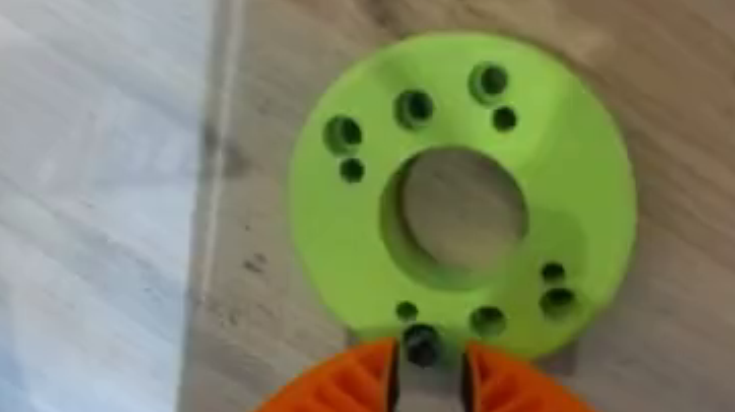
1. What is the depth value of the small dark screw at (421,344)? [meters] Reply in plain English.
The estimated depth of the small dark screw at (421,344) from the camera is 0.200 m.
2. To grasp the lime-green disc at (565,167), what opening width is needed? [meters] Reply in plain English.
Width-wise, the lime-green disc at (565,167) comes in at 0.090 m.
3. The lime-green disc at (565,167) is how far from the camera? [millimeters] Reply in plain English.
Along the camera's viewing axis, the lime-green disc at (565,167) is 186 mm out.
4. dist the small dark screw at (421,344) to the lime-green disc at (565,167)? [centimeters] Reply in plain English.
The distance separating the small dark screw at (421,344) and the lime-green disc at (565,167) is roughly 5.9 cm.
